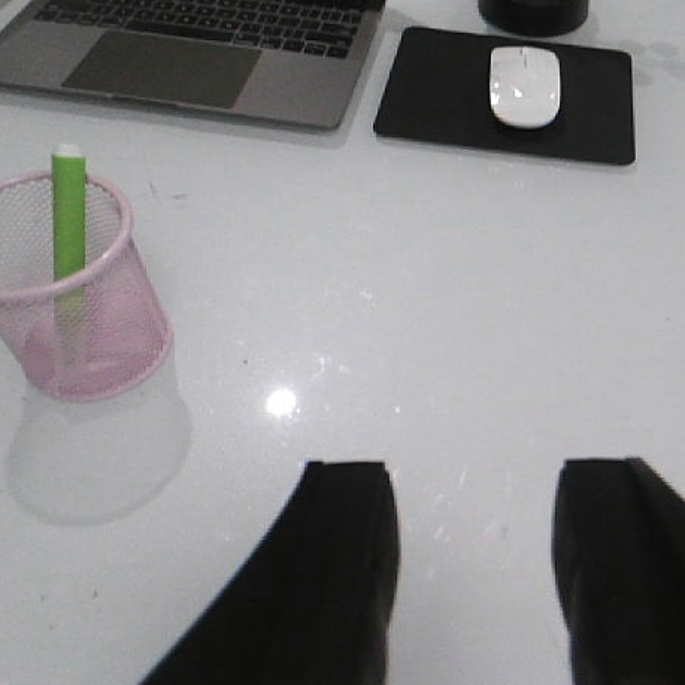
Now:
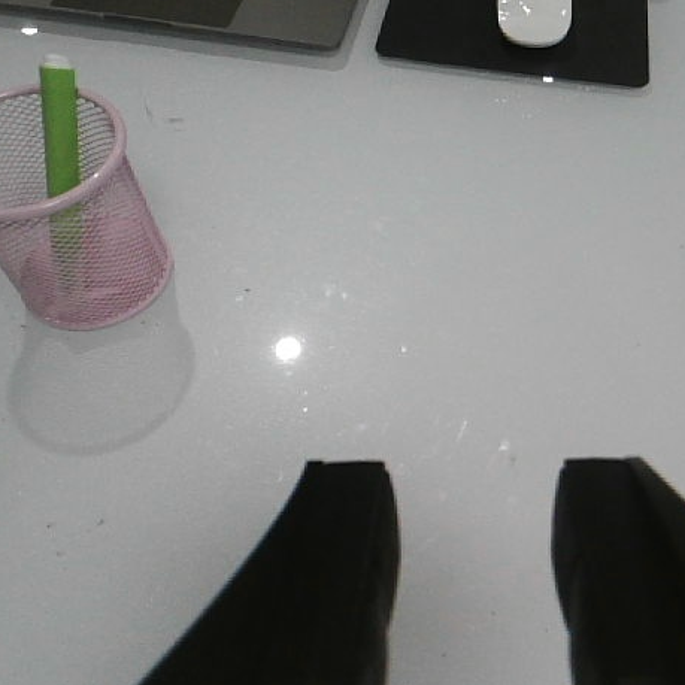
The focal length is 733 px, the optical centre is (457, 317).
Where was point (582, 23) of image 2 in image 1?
[570, 105]
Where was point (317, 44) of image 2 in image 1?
[317, 123]
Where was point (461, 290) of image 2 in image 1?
[454, 359]
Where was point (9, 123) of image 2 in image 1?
[20, 203]
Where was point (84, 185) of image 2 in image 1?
[92, 267]
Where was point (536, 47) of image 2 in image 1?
[527, 128]
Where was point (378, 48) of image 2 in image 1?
[376, 128]
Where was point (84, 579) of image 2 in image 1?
[75, 654]
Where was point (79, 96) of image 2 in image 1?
[89, 181]
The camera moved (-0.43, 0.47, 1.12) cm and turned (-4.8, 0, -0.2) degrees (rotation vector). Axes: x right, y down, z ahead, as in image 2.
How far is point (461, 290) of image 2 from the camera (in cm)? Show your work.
Match in image 1: (454, 359)
Lens distortion: small
Without the rotation = (454, 359) rotated by (4.8, 0, 0.2) degrees = (454, 298)
Shift in y = 298 - 290 = 8 px, too small to triangulate
Depth ≈ 43.9 cm
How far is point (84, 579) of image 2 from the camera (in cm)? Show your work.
Match in image 1: (75, 654)
Lens distortion: small
Without the rotation = (75, 654) rotated by (4.8, 0, 0.2) degrees = (87, 581)
Shift in x = 87 - 84 = 3 px, too small to triangulate
Depth ≈ 33.6 cm
